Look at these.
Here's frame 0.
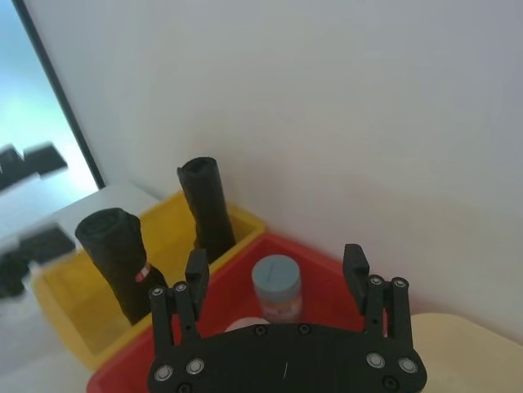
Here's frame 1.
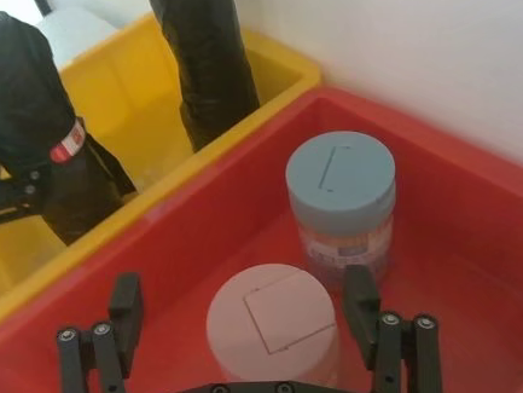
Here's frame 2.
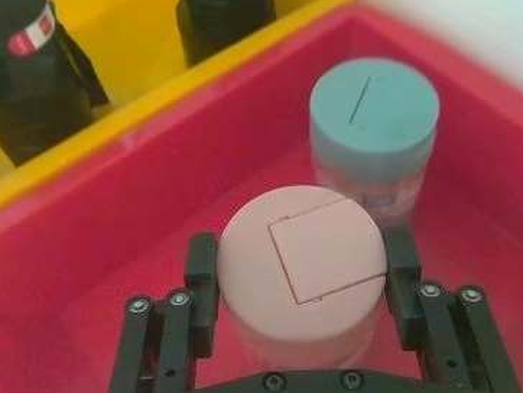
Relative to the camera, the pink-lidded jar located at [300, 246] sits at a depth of 6.4 inches.
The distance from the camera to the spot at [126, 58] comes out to 14.1 inches.
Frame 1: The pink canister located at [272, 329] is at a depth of 7.0 inches.
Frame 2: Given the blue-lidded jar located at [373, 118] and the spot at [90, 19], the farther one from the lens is the spot at [90, 19].
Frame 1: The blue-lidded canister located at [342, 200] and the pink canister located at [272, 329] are 2.6 inches apart.
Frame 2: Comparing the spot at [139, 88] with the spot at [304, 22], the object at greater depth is the spot at [139, 88].
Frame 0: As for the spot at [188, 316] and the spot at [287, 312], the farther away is the spot at [287, 312].
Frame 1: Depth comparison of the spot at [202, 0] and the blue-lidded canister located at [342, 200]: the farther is the spot at [202, 0].
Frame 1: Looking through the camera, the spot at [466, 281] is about 10.2 inches away.
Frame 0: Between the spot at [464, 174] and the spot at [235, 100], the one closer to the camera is the spot at [464, 174].
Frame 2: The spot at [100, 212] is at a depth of 9.4 inches.
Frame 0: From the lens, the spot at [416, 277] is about 11.9 inches away.
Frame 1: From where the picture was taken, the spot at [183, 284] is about 11.0 inches away.
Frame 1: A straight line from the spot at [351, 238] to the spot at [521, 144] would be 3.6 inches long.
